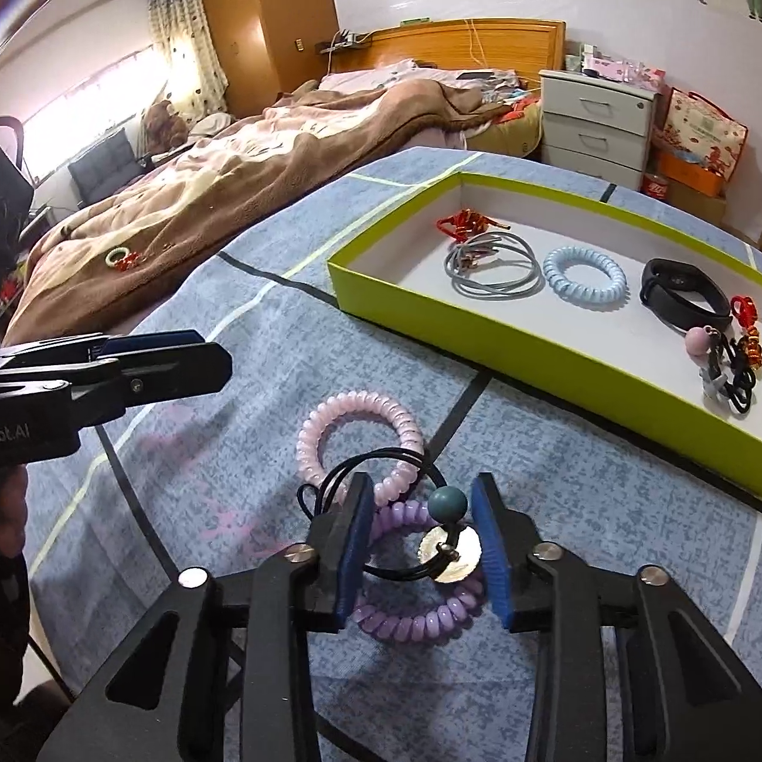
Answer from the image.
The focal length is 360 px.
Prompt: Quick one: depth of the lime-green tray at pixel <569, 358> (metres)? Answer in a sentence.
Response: From where the picture was taken, the lime-green tray at pixel <569, 358> is about 0.127 m away.

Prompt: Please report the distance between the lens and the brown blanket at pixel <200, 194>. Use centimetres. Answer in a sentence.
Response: From the viewpoint of this photo, the brown blanket at pixel <200, 194> is 53.7 cm away.

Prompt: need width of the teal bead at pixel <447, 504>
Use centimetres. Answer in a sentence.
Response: The breadth of the teal bead at pixel <447, 504> is about 1.3 cm.

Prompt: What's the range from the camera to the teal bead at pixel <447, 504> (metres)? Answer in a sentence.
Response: The range from the camera to the teal bead at pixel <447, 504> is 0.115 m.

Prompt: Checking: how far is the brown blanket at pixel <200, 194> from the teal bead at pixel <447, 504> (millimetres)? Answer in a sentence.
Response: From the brown blanket at pixel <200, 194> to the teal bead at pixel <447, 504> it is 750 mm.

